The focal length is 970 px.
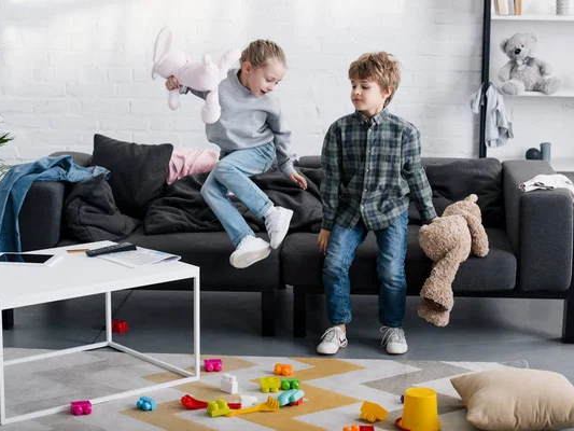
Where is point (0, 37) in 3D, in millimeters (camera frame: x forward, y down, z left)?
(5290, -969, 1558)

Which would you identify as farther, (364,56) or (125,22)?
(125,22)

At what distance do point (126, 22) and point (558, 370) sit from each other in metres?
3.02

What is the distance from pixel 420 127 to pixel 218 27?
4.01 ft

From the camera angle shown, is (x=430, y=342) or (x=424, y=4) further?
(x=424, y=4)

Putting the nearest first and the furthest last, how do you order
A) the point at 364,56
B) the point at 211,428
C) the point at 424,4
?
the point at 211,428, the point at 364,56, the point at 424,4

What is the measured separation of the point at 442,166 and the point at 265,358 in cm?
130

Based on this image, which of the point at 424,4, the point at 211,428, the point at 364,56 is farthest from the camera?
the point at 424,4

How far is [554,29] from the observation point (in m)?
5.19

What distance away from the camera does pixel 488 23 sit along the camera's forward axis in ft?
16.4

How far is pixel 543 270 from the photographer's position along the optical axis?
3.72 m

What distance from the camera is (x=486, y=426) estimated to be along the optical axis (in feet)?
9.16

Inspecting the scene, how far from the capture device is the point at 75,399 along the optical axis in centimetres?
312

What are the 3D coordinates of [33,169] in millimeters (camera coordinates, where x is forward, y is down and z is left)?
(3938, -185, 1024)

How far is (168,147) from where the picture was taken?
14.4 ft

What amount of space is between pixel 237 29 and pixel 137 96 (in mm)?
657

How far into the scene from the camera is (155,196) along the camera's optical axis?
4.26 metres

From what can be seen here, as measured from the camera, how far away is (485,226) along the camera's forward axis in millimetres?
4134

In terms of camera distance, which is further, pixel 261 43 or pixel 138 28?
pixel 138 28

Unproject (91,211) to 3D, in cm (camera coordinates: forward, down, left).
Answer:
(397, -2, 80)

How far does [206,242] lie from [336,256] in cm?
55

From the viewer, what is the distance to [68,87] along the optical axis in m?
5.31

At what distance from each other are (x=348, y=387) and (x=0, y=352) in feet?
3.69
